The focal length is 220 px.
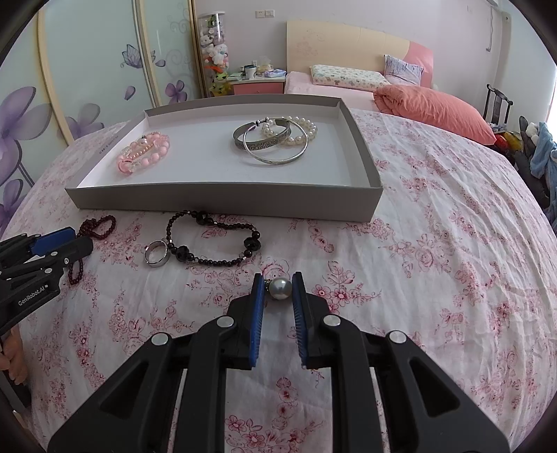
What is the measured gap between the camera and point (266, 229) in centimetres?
15.6

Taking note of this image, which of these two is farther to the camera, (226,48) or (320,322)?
(226,48)

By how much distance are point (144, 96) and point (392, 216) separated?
5.241ft

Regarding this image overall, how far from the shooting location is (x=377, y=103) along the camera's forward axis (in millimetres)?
1131

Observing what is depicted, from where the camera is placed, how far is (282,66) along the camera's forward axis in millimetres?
1660

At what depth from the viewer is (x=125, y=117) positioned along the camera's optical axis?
3.094ft

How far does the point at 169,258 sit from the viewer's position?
141 millimetres

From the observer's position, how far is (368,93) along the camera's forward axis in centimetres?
127.1

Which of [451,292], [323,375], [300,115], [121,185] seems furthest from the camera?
[300,115]

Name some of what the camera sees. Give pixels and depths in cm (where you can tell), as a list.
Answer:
- floral cloth (436,243): 14.2 cm
- black bead bracelet (212,240)
- white pearl bracelet (313,132)
- silver ring (158,252)
- grey tray (208,201): 15.2 cm

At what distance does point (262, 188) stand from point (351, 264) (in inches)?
3.03

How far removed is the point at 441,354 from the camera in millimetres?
89

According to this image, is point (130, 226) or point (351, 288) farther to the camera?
point (130, 226)

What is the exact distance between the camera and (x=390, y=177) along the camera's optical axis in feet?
0.640

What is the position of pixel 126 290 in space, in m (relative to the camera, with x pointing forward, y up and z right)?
(0.123, -0.046, -0.110)

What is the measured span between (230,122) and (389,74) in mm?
2008

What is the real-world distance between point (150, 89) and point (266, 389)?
1.687 m

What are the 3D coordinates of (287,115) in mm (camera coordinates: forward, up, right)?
(277, 158, 13)
